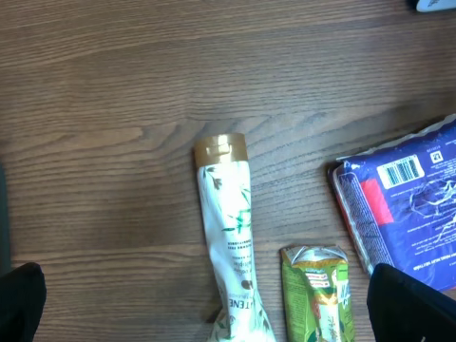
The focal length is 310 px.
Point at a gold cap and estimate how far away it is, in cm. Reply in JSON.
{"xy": [219, 148], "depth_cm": 26.8}
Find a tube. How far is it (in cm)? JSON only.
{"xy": [242, 324], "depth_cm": 24.8}
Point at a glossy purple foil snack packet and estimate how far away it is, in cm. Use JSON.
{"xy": [418, 186], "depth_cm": 24.3}
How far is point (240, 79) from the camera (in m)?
0.32
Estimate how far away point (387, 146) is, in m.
0.28
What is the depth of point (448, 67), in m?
0.30
